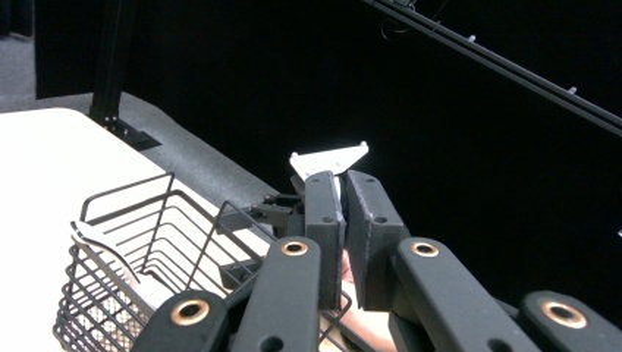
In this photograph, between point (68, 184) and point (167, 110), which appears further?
point (167, 110)

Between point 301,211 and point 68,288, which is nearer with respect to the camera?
point 68,288

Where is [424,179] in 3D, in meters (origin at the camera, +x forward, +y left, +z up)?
(1.101, -0.393, -0.011)

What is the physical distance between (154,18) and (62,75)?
16.96 inches

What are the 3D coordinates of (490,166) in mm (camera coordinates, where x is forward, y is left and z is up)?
(1002, -568, 31)

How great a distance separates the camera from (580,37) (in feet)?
2.703

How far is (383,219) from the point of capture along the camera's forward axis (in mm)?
80

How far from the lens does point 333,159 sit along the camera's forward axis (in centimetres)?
32.0

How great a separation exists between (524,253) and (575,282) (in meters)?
0.167

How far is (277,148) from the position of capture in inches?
51.64

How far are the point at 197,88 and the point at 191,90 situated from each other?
0.110 feet

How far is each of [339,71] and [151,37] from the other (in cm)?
87.0

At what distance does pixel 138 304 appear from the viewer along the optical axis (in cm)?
16.5

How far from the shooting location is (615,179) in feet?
2.905

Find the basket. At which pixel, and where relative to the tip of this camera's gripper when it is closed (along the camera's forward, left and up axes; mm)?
(116, 279), offset (55, 113, -47)

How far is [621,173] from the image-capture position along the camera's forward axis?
87.6 cm

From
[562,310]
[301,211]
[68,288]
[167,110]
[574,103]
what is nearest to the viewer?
[562,310]

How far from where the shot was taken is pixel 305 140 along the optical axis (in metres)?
1.245
